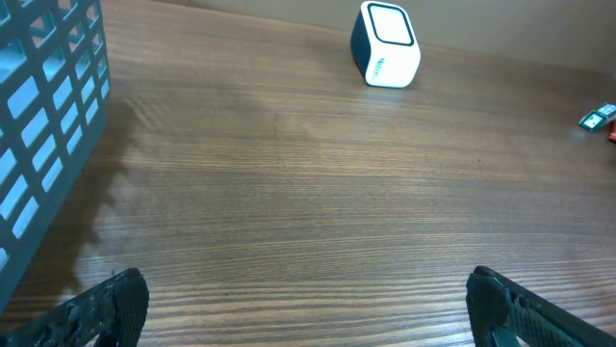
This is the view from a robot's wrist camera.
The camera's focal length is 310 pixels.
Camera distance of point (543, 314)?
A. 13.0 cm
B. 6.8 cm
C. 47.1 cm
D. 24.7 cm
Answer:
B. 6.8 cm
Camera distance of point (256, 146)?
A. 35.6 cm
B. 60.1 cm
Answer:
A. 35.6 cm
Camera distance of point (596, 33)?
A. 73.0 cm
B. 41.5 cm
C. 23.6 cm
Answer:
A. 73.0 cm
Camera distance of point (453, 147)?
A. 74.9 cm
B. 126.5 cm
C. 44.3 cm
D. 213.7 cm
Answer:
C. 44.3 cm
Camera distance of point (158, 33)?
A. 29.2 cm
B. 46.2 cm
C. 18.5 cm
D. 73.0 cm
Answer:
B. 46.2 cm
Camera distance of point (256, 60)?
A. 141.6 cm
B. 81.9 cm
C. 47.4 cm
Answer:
C. 47.4 cm
